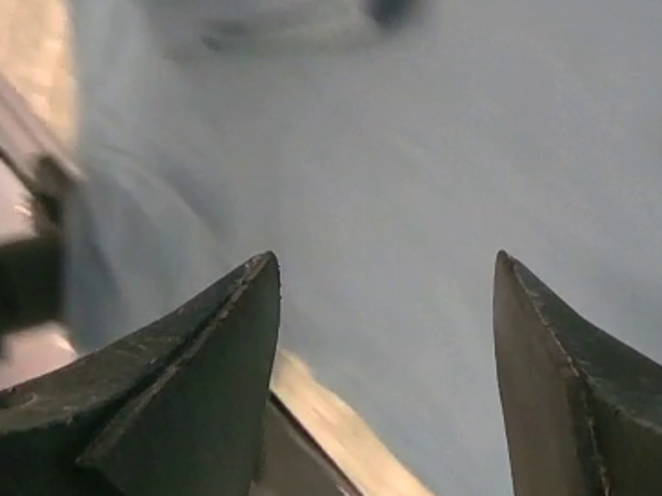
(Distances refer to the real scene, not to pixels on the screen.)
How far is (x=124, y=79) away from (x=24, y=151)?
190 mm

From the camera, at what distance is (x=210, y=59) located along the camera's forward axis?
35.1 cm

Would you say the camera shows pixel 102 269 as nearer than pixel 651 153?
No

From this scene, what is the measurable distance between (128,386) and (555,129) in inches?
6.56

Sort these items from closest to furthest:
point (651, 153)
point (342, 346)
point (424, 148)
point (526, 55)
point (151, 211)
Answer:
point (651, 153) → point (526, 55) → point (424, 148) → point (342, 346) → point (151, 211)

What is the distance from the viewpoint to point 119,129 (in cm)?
44.5

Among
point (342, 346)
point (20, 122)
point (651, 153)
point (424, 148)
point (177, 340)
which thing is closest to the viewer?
point (177, 340)

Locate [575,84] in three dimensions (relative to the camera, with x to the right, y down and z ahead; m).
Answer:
(0.073, -0.049, 0.205)

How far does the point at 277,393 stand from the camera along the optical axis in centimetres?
37.4

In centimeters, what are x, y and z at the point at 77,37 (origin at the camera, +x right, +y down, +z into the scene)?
(-16.1, -13.5, 46.2)

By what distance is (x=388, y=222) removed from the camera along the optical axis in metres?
0.282

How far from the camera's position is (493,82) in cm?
22.7

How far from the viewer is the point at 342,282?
31.2 centimetres

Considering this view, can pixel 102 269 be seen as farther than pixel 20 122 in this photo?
No

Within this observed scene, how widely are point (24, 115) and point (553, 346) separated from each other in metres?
0.551

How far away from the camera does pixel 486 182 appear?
240 millimetres

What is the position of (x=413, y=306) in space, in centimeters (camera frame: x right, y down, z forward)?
(3.3, 2.2, 28.2)

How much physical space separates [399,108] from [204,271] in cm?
18.1

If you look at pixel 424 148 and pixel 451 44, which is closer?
pixel 451 44

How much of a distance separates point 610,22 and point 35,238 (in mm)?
390

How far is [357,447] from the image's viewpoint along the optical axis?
332 mm

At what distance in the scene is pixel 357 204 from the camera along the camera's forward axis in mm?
294

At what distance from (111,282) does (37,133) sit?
0.151m
